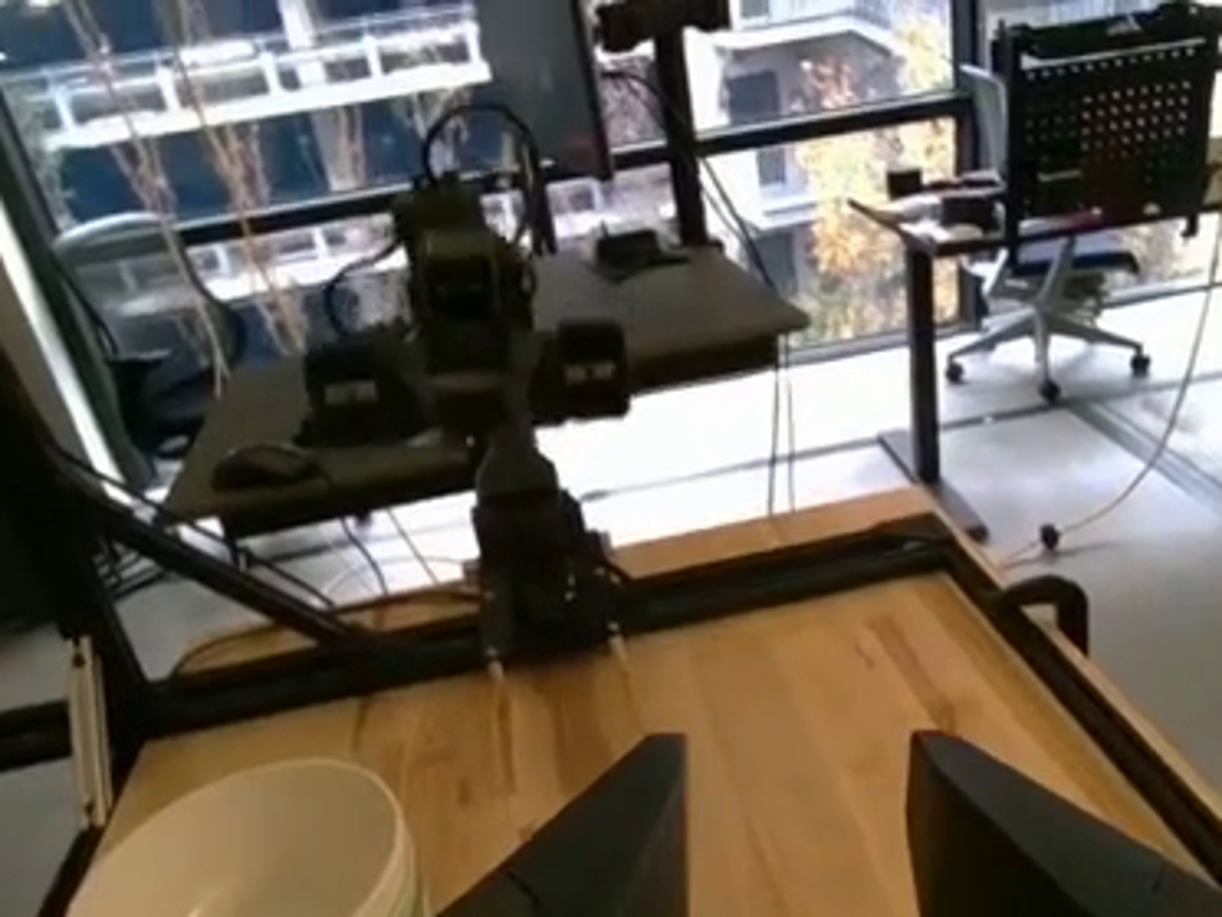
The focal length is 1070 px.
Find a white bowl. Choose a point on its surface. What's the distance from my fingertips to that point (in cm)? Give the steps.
Where the fingertips would meet: pixel (811, 779), depth ≈ 10.9 cm
White bowl: pixel (254, 889), depth ≈ 53.1 cm
Forward = object depth - fingertip depth = 53.1 - 10.9 = 42.2 cm
Right of the fingertips ≈ -23.7 cm
Down from the fingertips ≈ 12.7 cm
Distance = sqrt(forward^2 + right^2 + down^2) = sqrt(42.2^2 + (-23.7)^2 + 12.7^2) = 50.0 cm
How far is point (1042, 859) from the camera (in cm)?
7.6
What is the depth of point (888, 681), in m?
0.852
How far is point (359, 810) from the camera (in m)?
0.520
